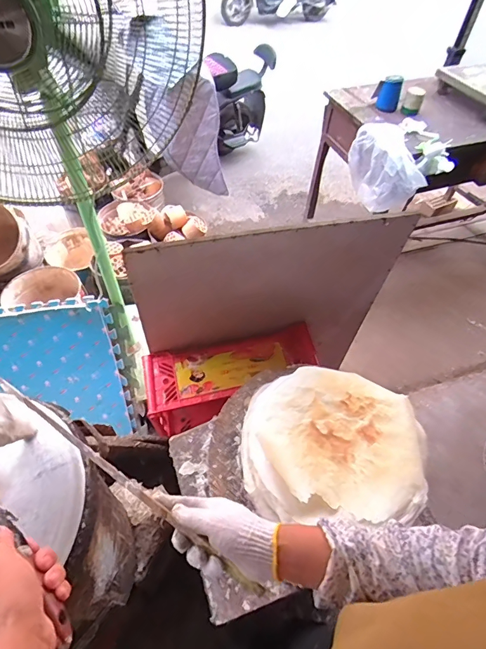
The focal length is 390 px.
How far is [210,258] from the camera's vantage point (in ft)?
2.94

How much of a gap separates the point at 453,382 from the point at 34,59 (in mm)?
1846

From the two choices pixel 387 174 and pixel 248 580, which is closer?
pixel 248 580

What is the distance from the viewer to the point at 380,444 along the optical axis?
2.686 feet

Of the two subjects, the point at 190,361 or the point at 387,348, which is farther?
the point at 387,348

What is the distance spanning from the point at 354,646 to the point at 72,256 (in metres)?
1.95

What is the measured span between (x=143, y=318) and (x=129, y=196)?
45.73 inches

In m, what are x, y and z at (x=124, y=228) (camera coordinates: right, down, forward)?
(-0.567, -0.458, 1.862)

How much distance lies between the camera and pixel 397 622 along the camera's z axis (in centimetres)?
28.7

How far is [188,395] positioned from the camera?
1.07 metres

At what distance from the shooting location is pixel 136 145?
77.97 inches

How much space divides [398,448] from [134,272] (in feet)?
2.19

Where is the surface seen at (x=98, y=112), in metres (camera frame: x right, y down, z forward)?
(-0.668, -0.979, 1.809)

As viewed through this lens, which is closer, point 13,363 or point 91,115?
point 13,363

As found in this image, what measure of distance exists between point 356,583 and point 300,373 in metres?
0.54

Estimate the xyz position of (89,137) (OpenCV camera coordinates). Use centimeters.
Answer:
(-73.8, -90.0, 188.3)

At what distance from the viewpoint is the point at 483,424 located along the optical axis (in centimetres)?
162.1

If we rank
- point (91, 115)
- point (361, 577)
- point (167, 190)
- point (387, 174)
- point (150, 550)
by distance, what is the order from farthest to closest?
point (167, 190)
point (91, 115)
point (387, 174)
point (150, 550)
point (361, 577)

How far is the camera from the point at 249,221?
2.41 metres

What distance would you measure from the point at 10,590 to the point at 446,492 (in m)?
1.45

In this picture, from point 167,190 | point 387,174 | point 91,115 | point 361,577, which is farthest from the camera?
point 167,190

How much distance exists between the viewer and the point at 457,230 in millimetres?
2512

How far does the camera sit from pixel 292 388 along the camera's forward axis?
89.1 centimetres
